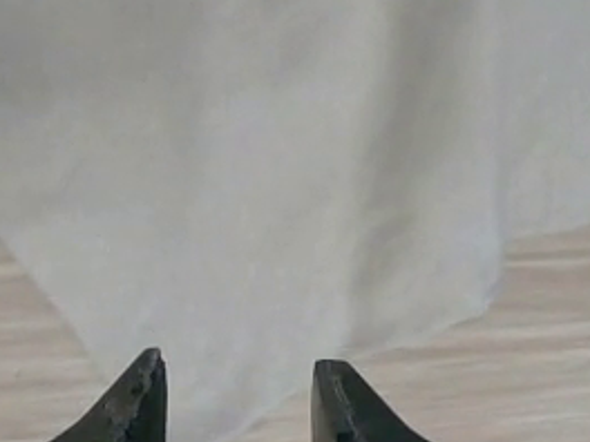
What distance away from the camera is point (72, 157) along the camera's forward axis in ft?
0.74

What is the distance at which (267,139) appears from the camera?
0.24 metres

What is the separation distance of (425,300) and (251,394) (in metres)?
0.06

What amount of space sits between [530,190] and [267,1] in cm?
10.3

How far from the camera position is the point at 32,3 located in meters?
0.20

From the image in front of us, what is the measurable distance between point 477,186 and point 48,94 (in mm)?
126

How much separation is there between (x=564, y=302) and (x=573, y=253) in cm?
1.9

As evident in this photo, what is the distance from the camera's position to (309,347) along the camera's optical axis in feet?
0.90

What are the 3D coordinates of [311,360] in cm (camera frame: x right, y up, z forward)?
(0.5, -4.4, 27.7)

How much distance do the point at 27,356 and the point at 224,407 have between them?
0.06m

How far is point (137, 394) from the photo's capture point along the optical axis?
0.12 meters

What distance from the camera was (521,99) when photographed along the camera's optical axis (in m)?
0.25

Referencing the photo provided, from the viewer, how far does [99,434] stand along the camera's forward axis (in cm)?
10.7

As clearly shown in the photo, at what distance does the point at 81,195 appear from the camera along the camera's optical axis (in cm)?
23.0

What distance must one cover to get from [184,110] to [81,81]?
0.03 meters

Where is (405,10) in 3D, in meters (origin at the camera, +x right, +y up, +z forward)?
(0.028, 0.054, 0.232)

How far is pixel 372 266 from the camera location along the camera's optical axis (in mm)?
266

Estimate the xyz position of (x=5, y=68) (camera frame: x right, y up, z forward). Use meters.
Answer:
(-0.069, 0.037, 0.210)
